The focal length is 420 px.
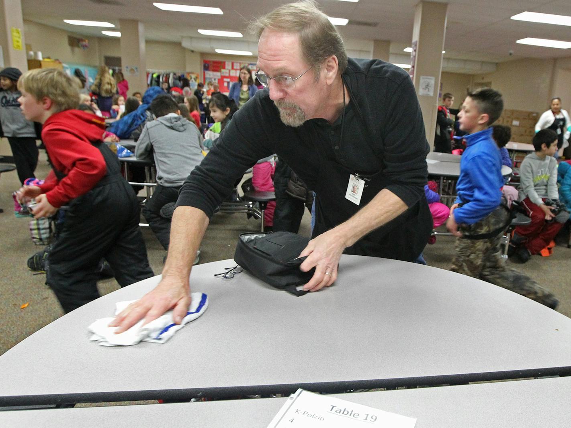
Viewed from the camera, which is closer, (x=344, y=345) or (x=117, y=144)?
(x=344, y=345)

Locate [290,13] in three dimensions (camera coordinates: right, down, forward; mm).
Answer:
(14, -551, 1142)

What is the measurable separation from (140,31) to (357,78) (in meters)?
10.6

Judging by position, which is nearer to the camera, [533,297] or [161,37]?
[533,297]

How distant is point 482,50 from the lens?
11.7 m

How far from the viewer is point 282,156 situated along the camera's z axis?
4.66 feet

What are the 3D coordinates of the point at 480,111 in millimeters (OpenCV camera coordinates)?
(1153, -605, 2464)

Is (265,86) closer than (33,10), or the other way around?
(265,86)

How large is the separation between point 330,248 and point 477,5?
7.21 meters

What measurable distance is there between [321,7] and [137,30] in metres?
10.5

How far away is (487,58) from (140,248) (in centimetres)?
1518

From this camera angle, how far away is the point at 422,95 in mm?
7218

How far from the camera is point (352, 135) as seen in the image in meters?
1.28

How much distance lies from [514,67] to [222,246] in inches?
562

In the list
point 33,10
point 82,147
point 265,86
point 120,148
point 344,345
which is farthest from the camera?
point 33,10

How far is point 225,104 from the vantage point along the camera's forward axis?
4645mm

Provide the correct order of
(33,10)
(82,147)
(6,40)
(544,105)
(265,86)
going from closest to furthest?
(265,86)
(82,147)
(6,40)
(33,10)
(544,105)

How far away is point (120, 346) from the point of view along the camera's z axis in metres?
0.84

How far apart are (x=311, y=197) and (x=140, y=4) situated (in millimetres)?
7172

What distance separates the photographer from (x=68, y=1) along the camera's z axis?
8549mm

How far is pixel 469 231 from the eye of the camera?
7.82 feet

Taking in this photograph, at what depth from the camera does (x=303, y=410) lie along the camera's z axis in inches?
26.4

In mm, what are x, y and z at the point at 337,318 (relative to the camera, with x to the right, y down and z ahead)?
(119, 240, 953)
